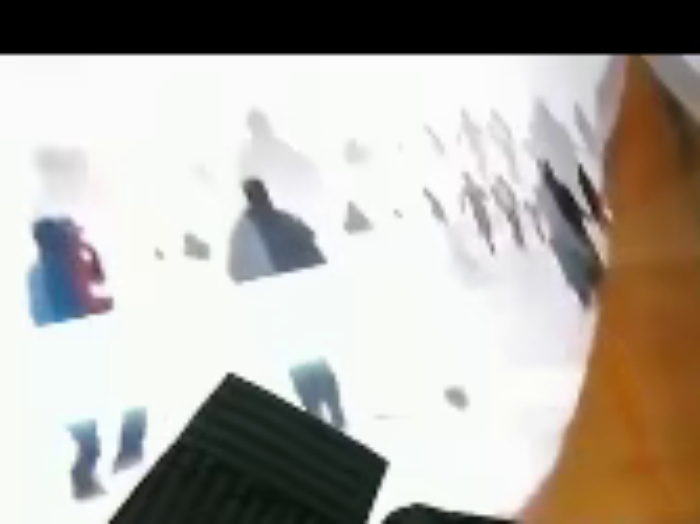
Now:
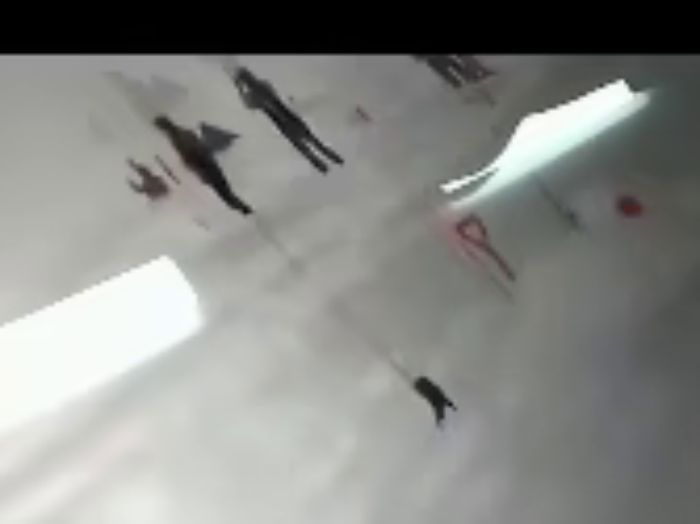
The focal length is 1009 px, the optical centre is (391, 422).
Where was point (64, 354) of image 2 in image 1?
[366, 363]
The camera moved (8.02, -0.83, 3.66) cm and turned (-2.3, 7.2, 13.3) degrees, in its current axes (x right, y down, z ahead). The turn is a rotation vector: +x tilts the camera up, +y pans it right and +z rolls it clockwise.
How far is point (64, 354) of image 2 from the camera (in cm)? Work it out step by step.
Match in image 1: (366, 363)
Lens distortion: small
Corrected for the turn = (366, 363) rotated by (2.3, -7.2, -13.3) degrees = (221, 344)
Shift in x = 221 - 64 = 157 px
Pixels from centre = 221 - 391 = -170 px
Depth = (focal length × move right - pixels from centre × move ahead) / shift = (1009 × 8.02 - (-170) × 3.66) / 157 = (8092.18 - (-622.2)) / 157 = 8714.38 / 157 = 55.5 cm
